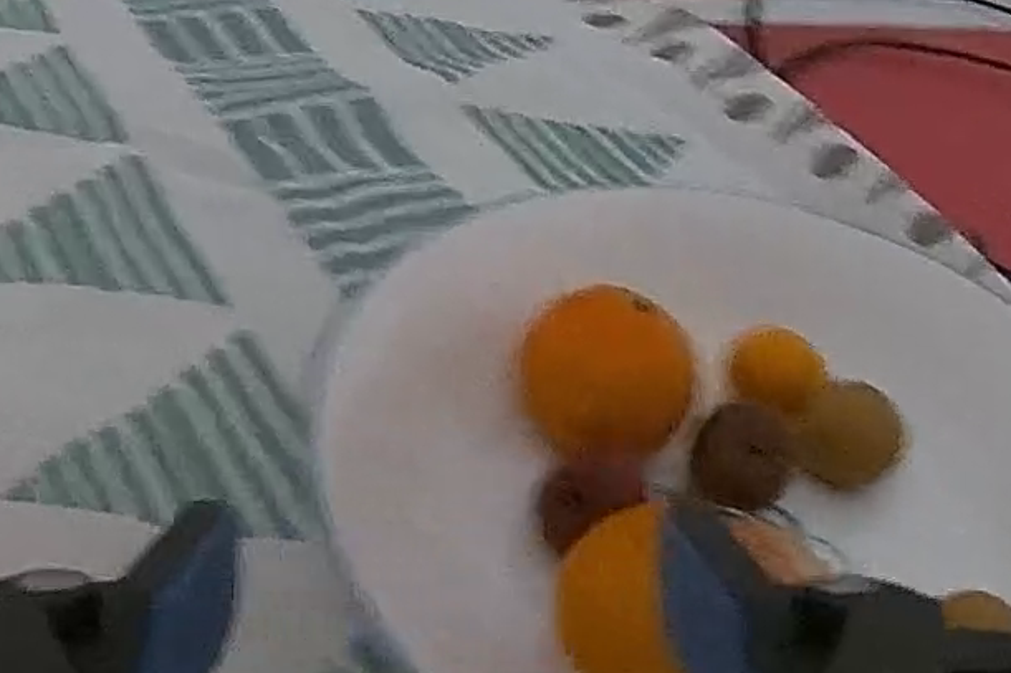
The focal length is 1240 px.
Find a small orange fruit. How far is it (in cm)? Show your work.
Location: (776, 366)
Edges: (728, 352), (824, 387)
Span in the image = sqrt((824 - 728)^2 + (387 - 352)^2) = 102 px
Actual span ≈ 2.6 cm
Depth = focal length * actual span / span in the image = 1240 * 2.6 / 102 = 31.6 cm
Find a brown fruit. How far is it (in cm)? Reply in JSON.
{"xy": [740, 452], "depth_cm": 26.9}
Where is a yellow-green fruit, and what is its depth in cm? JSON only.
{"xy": [851, 435], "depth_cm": 28.5}
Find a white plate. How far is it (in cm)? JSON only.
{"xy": [996, 324], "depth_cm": 31.1}
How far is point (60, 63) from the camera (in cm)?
40.8
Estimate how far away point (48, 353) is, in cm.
28.7
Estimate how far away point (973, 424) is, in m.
0.30
